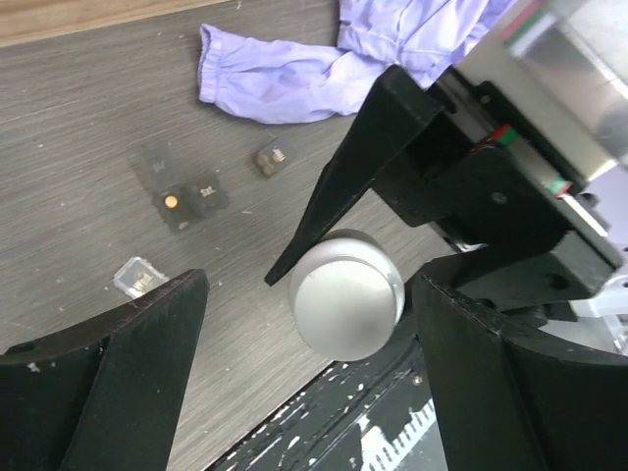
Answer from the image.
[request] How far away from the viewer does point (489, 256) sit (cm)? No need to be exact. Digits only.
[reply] 16
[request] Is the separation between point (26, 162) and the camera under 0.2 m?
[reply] No
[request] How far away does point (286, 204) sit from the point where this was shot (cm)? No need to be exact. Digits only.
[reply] 41
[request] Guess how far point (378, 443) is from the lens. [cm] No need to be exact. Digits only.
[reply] 39
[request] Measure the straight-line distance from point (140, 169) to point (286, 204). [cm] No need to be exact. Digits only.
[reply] 14
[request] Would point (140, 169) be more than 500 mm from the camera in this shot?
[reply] No
